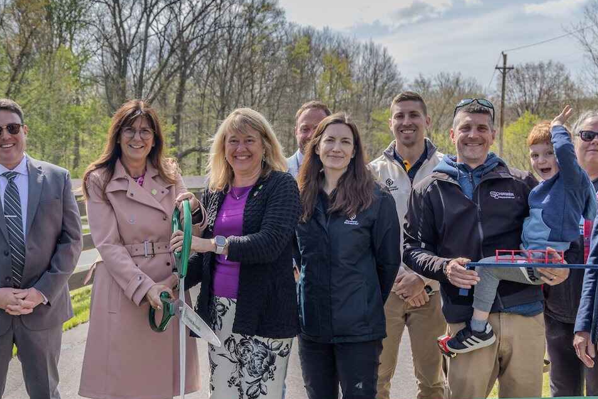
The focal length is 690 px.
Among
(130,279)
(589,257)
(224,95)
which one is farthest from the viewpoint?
(224,95)

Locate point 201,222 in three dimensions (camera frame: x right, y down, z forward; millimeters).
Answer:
(-540, 128, 3765)

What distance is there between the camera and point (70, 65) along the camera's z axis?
33.9 metres

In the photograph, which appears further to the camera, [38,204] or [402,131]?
[402,131]

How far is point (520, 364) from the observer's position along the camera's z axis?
12.7 feet

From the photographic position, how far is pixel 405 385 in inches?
264

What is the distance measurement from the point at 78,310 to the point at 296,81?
1742 inches

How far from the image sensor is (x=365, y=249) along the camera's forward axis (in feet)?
12.6

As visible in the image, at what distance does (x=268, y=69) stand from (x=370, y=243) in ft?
150

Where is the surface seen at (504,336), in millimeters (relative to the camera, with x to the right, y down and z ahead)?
(1077, 736, 3853)

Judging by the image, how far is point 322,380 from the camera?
3883 mm

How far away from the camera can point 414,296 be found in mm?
4273

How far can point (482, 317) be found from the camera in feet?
12.2

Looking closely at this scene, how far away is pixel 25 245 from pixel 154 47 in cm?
3678

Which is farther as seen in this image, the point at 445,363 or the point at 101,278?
the point at 445,363

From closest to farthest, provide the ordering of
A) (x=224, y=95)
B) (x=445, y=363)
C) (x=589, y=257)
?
1. (x=589, y=257)
2. (x=445, y=363)
3. (x=224, y=95)

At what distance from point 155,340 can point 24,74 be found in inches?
1259

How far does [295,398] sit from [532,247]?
308 cm

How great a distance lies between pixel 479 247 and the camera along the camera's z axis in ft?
12.7

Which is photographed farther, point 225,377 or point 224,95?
point 224,95

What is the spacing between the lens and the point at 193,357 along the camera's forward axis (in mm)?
3880

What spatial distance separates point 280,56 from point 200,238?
1869 inches

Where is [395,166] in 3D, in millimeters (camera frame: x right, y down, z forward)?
(649, -227, 4971)
